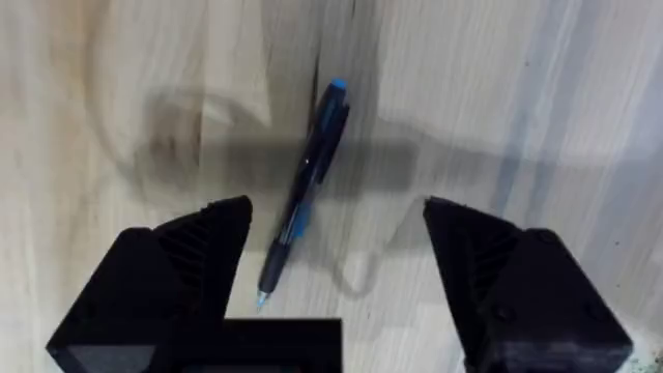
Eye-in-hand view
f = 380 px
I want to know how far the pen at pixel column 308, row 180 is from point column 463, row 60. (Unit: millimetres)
about 104 mm

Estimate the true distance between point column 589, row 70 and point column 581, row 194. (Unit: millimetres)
about 70 mm

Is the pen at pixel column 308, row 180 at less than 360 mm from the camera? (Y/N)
Y

